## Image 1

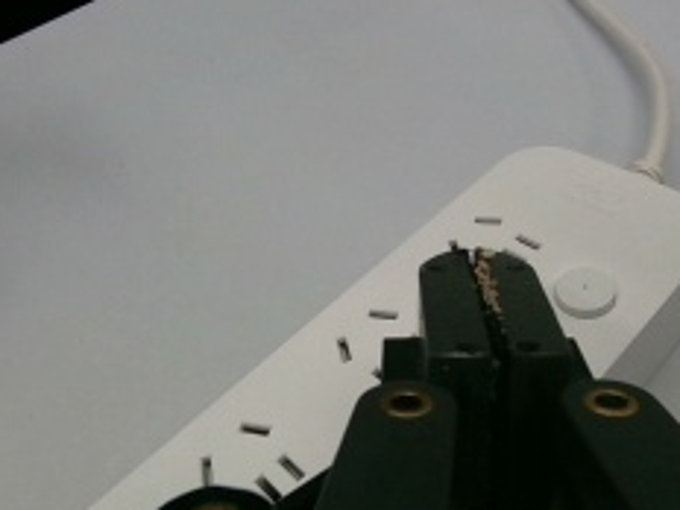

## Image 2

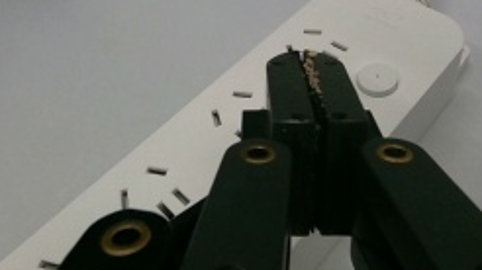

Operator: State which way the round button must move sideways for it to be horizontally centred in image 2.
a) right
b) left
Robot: b
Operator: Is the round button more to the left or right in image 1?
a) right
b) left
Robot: a
